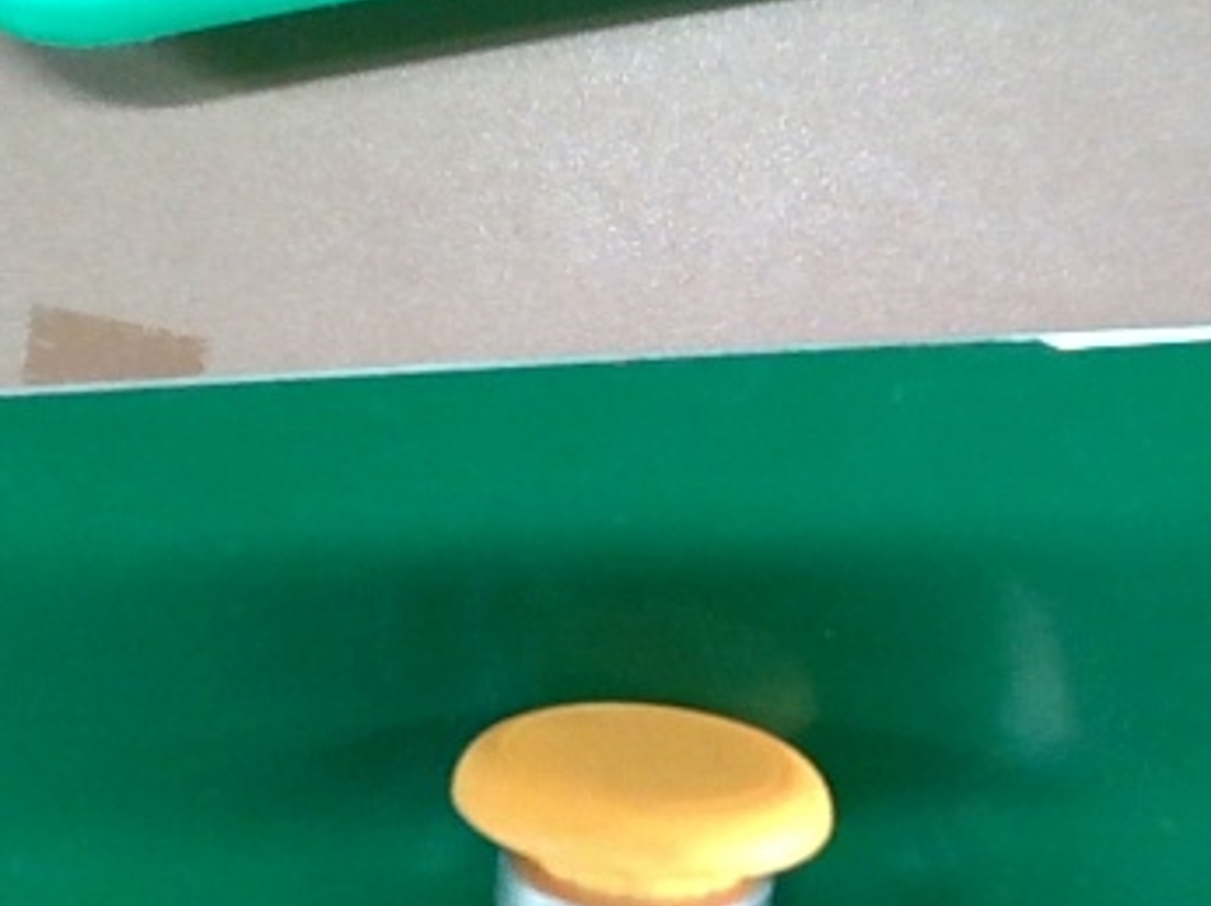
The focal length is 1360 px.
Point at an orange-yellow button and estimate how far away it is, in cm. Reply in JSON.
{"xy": [638, 806], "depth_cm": 12.8}
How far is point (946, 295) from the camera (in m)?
0.222
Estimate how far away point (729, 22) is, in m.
0.216
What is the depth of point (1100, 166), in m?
0.220
